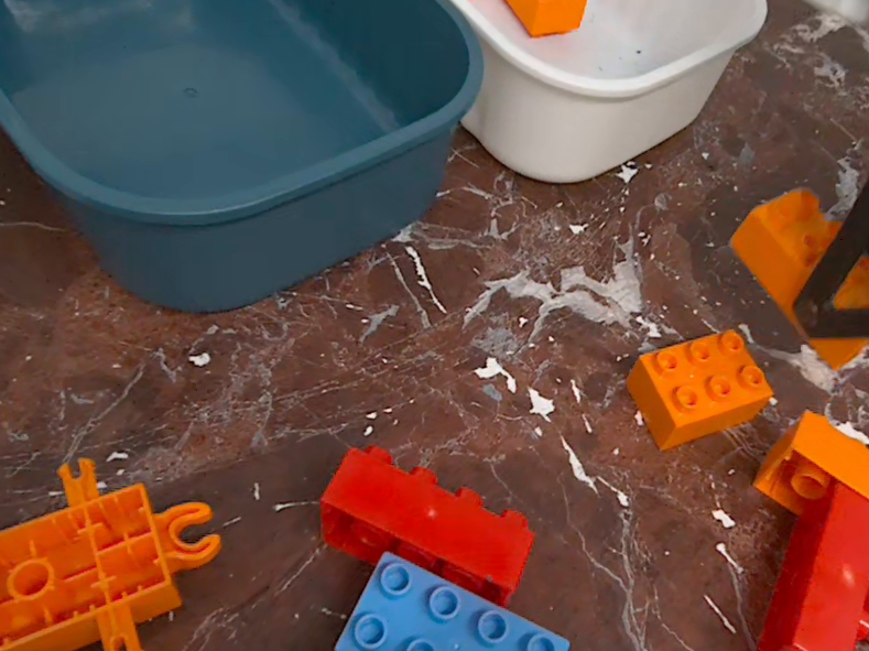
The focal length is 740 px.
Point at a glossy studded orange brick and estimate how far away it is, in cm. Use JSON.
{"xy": [703, 391], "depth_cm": 29.1}
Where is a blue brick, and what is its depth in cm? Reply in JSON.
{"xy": [438, 639], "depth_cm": 22.1}
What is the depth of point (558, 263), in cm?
33.5
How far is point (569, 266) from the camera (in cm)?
33.6
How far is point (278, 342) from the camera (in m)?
0.282
